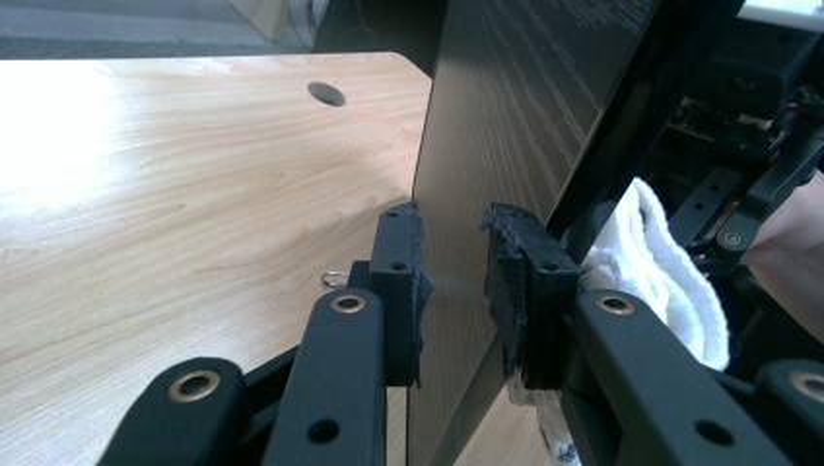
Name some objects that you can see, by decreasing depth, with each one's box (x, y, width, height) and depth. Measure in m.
- small metal ring: [330, 295, 37, 20]; 0.091 m
- small metal ring: [597, 295, 38, 21]; 0.089 m
- small metal ring: [169, 369, 51, 33]; 0.068 m

